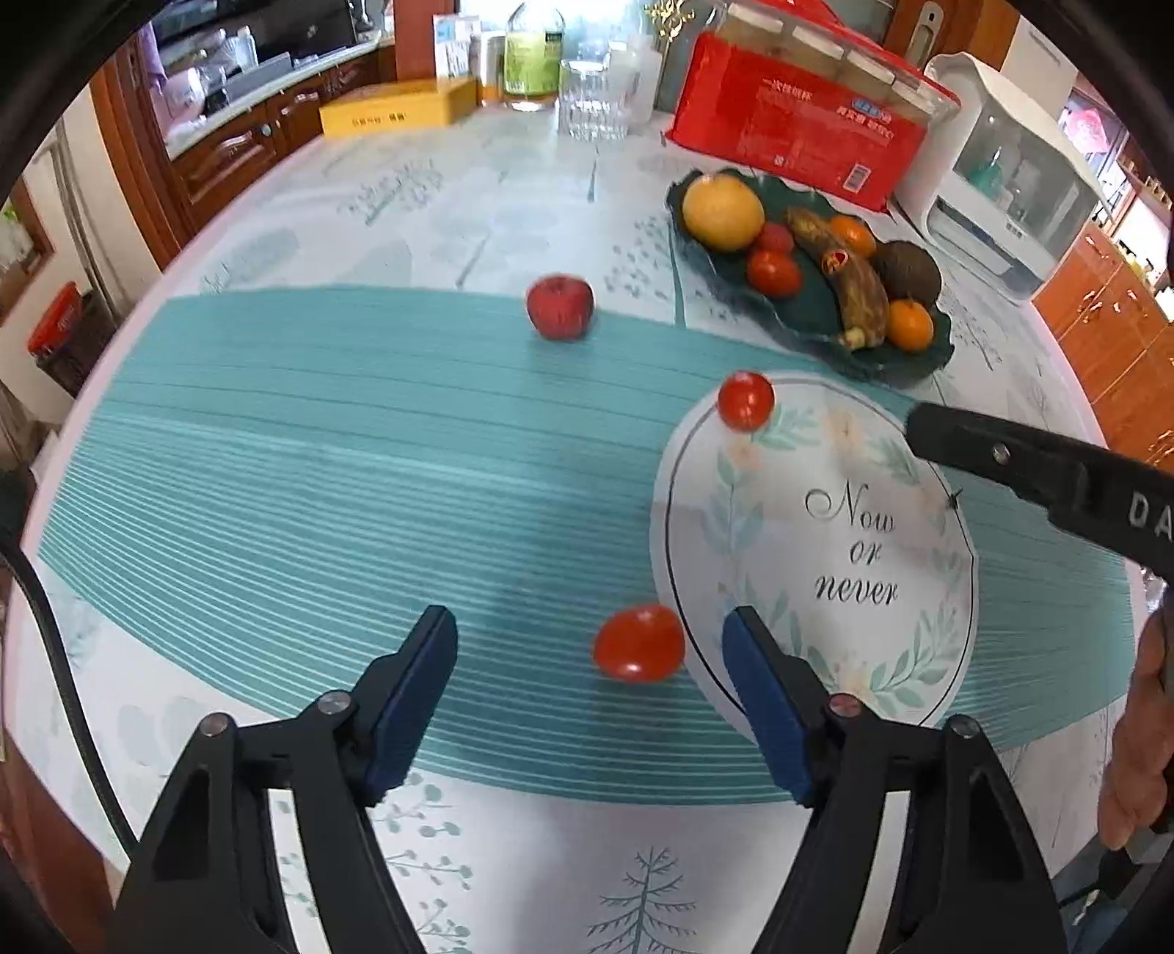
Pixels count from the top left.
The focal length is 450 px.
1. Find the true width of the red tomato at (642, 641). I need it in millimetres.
29 mm
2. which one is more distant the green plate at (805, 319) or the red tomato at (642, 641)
the green plate
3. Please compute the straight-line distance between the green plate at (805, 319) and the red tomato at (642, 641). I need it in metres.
0.225 m
